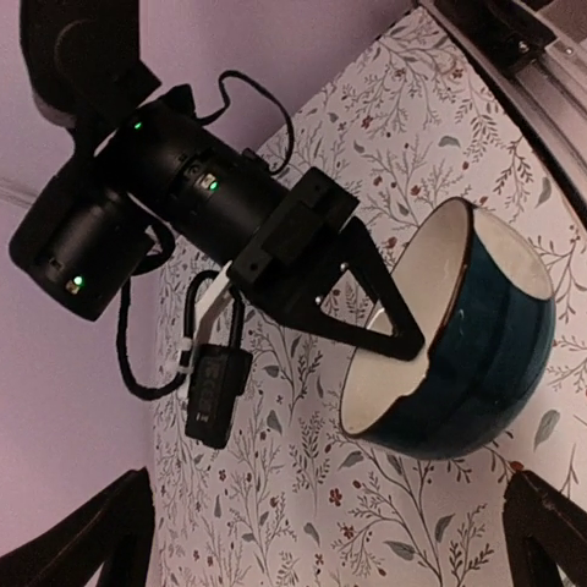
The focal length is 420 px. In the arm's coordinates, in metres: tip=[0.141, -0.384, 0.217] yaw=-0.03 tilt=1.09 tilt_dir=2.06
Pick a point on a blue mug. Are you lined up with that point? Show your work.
Blue mug: pixel (471, 278)
Where the gripper would land if it went straight down: (552, 462)
Offset right in the image ≈ 0.029 m, after correcting for the viewing angle (in raw pixels, the point is left of the landing spot)
Offset up in the image ≈ 0.061 m
Image right, in the arm's axes = (cos(yaw), sin(yaw)) = (cos(-0.03), sin(-0.03)) = (1.000, -0.030)
Image up, in the arm's axes = (-sin(yaw), cos(yaw)) = (0.030, 1.000)
Move = offset right × image right + offset up × image up = 0.029 × (1.000, -0.030) + 0.061 × (0.030, 1.000) = (0.031, 0.060) m
Goal = tip + move = (0.141, -0.384) + (0.031, 0.060) = (0.172, -0.324) m
Distance to move = √(0.031² + 0.060²) = 0.068 m
Lined up (within 0.02 m)? 0.068 ≥ 0.02, so no
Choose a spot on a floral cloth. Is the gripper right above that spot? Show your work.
Floral cloth: pixel (300, 504)
Where the gripper would land if it went straight down: (552, 462)
Offset right in the image ≈ -0.249 m
Offset up in the image ≈ -0.030 m
Image right, in the arm's axes = (cos(yaw), sin(yaw)) = (cos(-0.03), sin(-0.03)) = (1.000, -0.030)
Image up, in the arm's axes = (-sin(yaw), cos(yaw)) = (0.030, 1.000)
Move = offset right × image right + offset up × image up = -0.249 × (1.000, -0.030) + (-0.030) × (0.030, 1.000) = (-0.250, -0.023) m
Goal = tip + move = (0.141, -0.384) + (-0.250, -0.023) = (-0.109, -0.407) m
Distance to move = √((-0.250)² + (-0.023)²) = 0.251 m
Lined up (within 0.02 m)? 0.251 ≥ 0.02, so no
